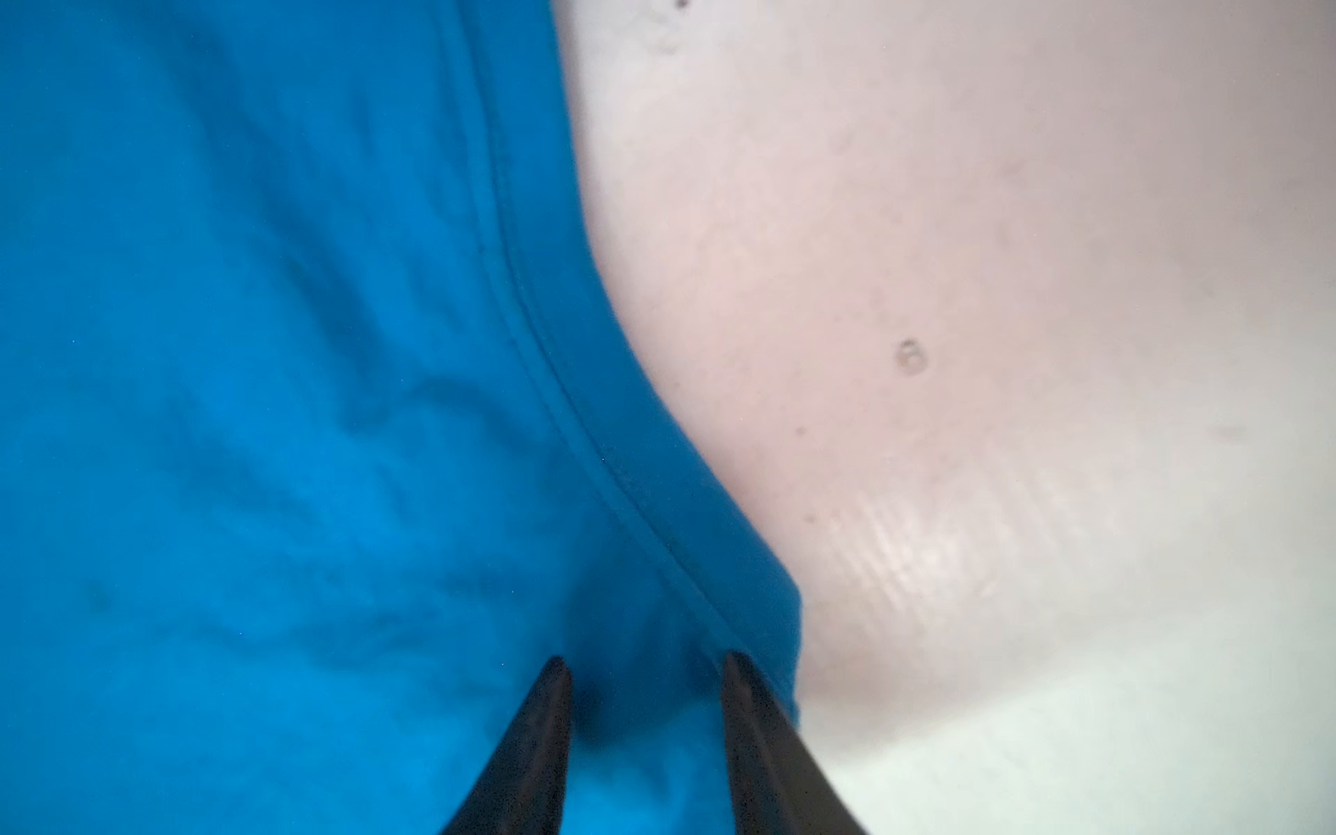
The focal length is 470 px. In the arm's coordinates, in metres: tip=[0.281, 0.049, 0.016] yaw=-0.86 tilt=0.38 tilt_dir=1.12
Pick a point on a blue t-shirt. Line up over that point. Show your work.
Blue t-shirt: pixel (355, 479)
Going straight down, the gripper lands at: (636, 682)
Error right in the picture ≈ -0.057 m
Error up in the picture ≈ 0.038 m
Picture right, in the arm's axes = (cos(yaw), sin(yaw)) = (cos(-0.86), sin(-0.86)) = (0.652, -0.758)
Picture up, in the arm's axes = (-sin(yaw), cos(yaw)) = (0.758, 0.652)
Move = error right * picture right + error up * picture up = -0.057 * (0.652, -0.758) + 0.038 * (0.758, 0.652) = (-0.008, 0.068) m
New position = tip + move = (0.281, 0.049) + (-0.008, 0.068) = (0.273, 0.117) m
Length of the move = sqrt((-0.008)^2 + 0.068^2) = 0.068 m
Lined up to begin with (within 0.02 m)? 0.068 >= 0.02, so no
